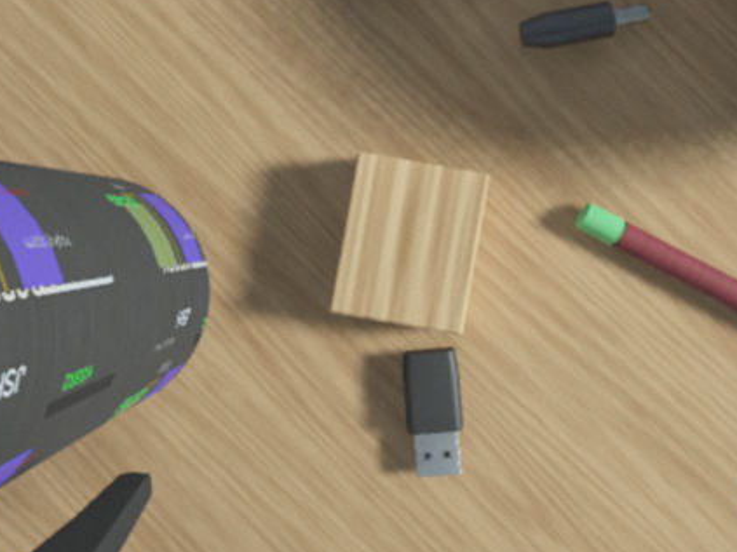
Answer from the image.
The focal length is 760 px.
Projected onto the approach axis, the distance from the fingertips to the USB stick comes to 7.8 cm.
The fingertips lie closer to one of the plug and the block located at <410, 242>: the block.
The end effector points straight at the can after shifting 6.4 cm to the left and 3.1 cm up.
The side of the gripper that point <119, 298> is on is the left.
